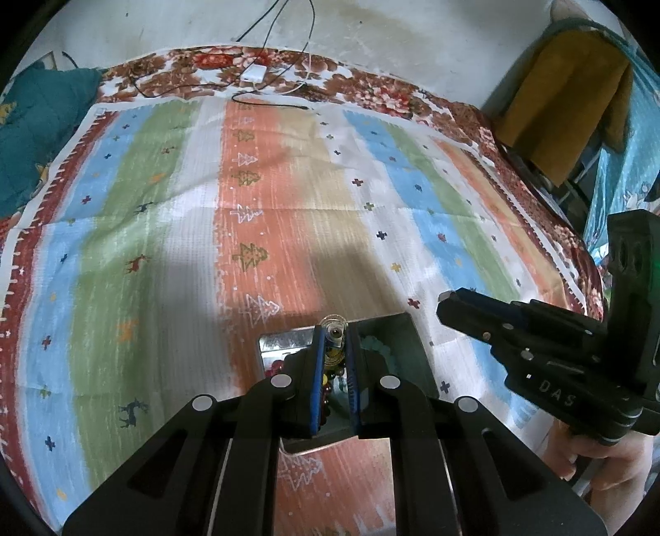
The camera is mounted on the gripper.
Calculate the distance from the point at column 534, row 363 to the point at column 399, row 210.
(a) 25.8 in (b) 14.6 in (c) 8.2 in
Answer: b
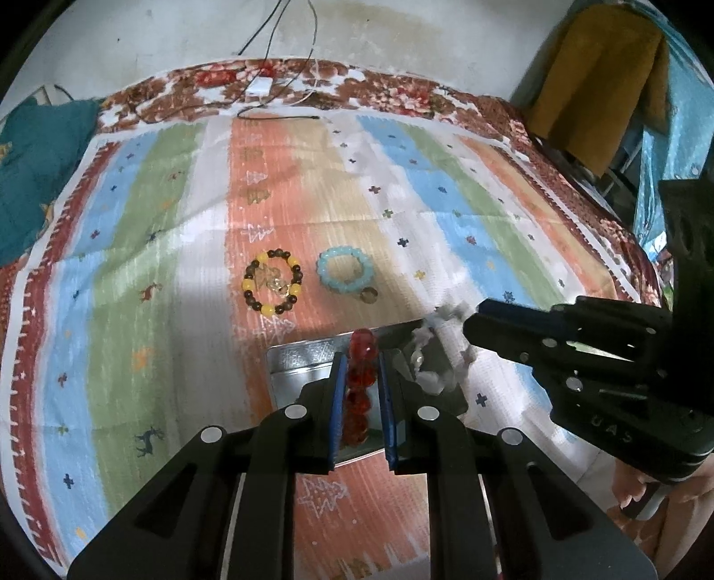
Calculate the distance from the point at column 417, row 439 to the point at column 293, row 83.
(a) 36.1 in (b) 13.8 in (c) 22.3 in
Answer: a
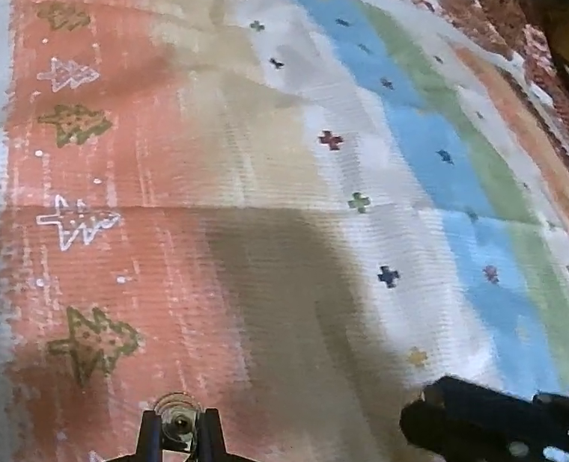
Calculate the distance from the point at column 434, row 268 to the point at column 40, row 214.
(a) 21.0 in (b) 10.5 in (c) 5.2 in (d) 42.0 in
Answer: b
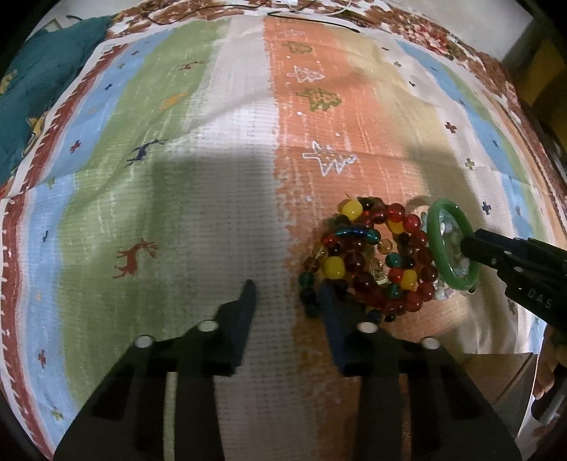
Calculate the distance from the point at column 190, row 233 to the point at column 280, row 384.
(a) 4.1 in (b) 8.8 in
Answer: a
